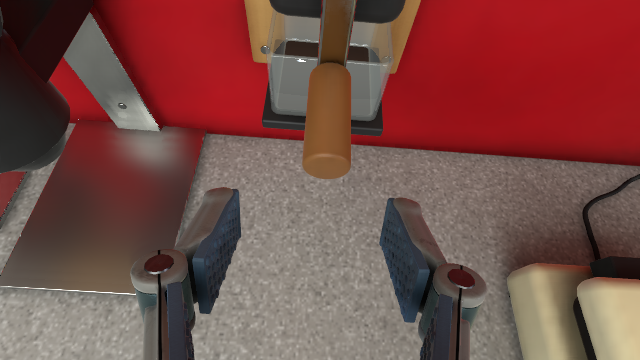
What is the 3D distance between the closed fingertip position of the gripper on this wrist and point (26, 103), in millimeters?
232

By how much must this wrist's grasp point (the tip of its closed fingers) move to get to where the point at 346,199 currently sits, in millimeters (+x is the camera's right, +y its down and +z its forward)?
(39, 5, 307)

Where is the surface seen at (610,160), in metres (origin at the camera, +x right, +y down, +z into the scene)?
(0.436, -0.029, 0.496)

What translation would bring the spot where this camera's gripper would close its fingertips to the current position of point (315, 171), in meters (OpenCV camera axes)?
(0.001, -0.025, 0.029)

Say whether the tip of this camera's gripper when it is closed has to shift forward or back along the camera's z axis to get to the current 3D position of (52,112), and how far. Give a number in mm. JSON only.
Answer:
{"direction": "forward", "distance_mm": 115}

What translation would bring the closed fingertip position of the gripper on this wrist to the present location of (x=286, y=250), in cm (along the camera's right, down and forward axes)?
(-3.8, 6.5, 26.9)

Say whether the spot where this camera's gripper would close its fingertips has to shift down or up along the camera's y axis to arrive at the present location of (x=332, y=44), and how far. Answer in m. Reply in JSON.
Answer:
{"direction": "up", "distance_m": 0.091}

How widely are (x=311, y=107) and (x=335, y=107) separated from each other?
0.013m

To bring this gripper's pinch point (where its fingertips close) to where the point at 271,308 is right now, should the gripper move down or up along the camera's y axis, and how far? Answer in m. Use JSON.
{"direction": "down", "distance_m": 0.124}

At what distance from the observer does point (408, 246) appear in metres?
0.112

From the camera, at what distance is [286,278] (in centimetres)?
38.8

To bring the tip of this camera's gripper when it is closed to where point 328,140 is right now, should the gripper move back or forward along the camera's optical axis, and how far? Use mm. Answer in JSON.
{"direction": "forward", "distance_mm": 19}

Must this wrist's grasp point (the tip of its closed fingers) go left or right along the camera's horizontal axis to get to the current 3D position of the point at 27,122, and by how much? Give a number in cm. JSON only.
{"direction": "left", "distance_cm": 20.2}

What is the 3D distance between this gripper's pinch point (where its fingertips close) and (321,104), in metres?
0.067

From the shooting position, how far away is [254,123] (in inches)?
18.04

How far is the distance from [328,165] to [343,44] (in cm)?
6.4

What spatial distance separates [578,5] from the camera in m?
0.289

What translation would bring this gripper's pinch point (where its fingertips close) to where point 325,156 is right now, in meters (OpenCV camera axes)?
(0.006, -0.032, 0.017)

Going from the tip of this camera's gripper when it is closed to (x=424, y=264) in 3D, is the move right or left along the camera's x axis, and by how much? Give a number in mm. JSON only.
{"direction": "right", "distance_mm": 36}
